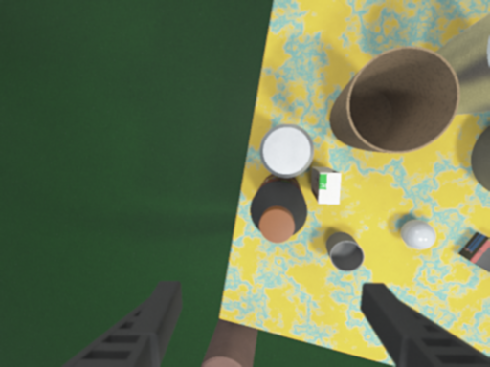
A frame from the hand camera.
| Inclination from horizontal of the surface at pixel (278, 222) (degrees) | 0 deg |
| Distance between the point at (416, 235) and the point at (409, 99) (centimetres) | 17.3 centimeters |
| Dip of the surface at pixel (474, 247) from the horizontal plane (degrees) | 89 deg |
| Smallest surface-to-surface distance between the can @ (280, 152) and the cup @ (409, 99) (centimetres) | 3.8 centimeters |
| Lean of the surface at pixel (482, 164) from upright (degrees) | 0 deg |
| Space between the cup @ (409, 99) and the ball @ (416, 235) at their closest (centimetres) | 11.5 centimeters |
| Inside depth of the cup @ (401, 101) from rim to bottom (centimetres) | 12.3 centimeters |
